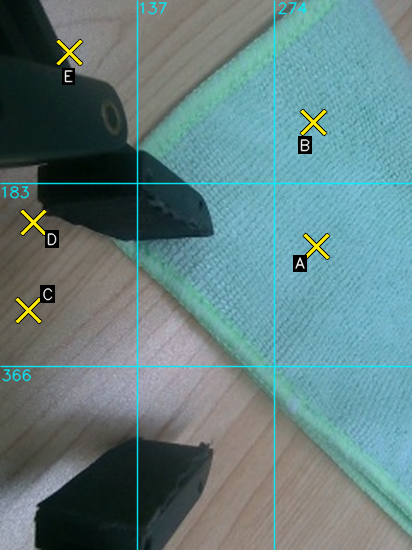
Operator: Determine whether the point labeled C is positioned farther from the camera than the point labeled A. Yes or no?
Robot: no
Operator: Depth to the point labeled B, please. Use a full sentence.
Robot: From the viewpoint of this photo, the point labeled B is 12.5 centimeters away.
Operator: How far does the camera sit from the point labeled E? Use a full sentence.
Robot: Looking through the camera, the point labeled E is about 11.0 centimeters away.
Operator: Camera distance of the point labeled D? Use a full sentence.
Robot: The camera is separated from the point labeled D by 10.0 centimeters.
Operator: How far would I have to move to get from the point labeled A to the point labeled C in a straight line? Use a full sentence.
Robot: Measured point to point, the point labeled A and the point labeled C are 8.7 centimeters apart.
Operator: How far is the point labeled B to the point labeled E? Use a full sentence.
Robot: The point labeled B and the point labeled E are 7.6 centimeters apart.
